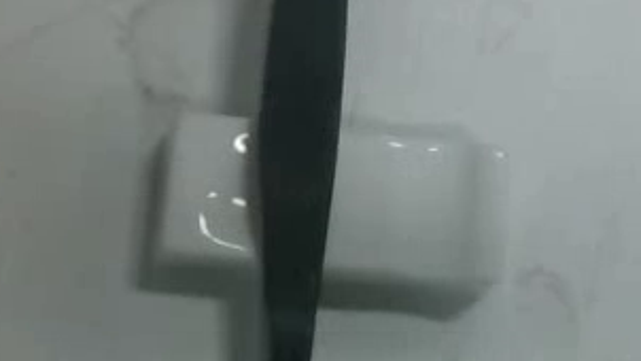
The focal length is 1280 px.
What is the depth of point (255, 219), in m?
0.26
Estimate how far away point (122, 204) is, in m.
0.28
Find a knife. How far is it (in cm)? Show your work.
Pixel: (304, 54)
Opposite edges: (260, 234), (326, 239)
Size in the image = sqrt((326 - 260)**2 + (239 - 234)**2) = 66 px
Actual size ~ 1.3 cm
Depth = focal length * actual size / size in the image = 1280 * 1.3 / 66 = 25.2 cm
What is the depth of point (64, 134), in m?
0.28
